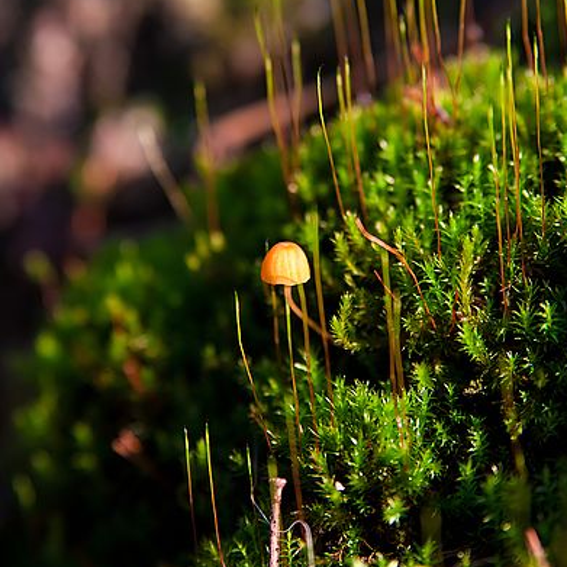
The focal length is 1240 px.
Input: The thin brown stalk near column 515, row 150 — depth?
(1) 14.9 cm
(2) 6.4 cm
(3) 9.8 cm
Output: 1
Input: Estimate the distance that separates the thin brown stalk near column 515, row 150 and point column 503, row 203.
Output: 1.0 cm
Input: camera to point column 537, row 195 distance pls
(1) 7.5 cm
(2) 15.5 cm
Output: 2
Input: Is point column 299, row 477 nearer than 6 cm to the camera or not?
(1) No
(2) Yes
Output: 1
